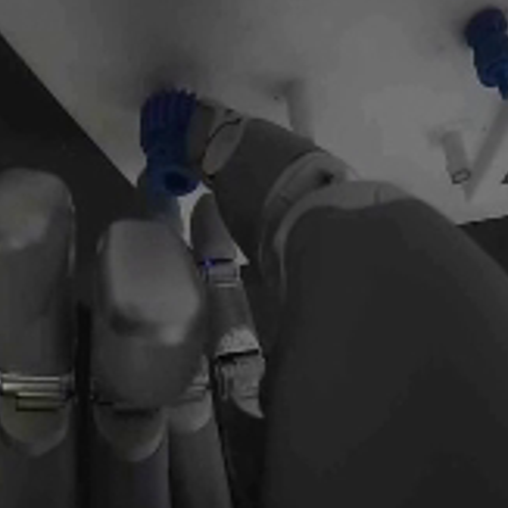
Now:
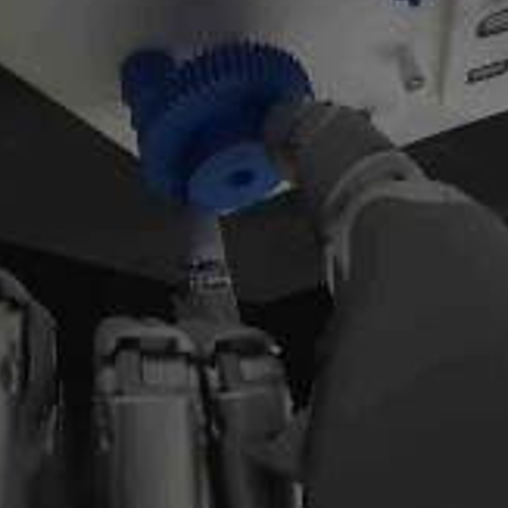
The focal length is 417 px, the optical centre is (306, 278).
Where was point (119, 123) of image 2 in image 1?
[126, 137]
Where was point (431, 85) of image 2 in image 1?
[470, 180]
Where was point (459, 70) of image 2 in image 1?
[500, 169]
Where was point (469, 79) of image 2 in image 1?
[505, 179]
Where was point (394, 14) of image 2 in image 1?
[459, 98]
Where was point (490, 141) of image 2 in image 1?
[491, 240]
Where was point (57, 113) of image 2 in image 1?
[53, 112]
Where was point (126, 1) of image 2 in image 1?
out of view
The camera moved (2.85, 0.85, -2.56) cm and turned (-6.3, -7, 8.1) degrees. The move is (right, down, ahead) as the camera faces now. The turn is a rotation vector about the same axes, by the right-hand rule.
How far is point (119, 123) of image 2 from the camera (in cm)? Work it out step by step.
In image 1: (126, 137)
Lens distortion: too large to triangulate
Depth ≈ 17.2 cm
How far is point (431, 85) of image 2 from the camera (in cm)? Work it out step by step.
In image 1: (470, 180)
Lens distortion: too large to triangulate
Depth ≈ 21.6 cm
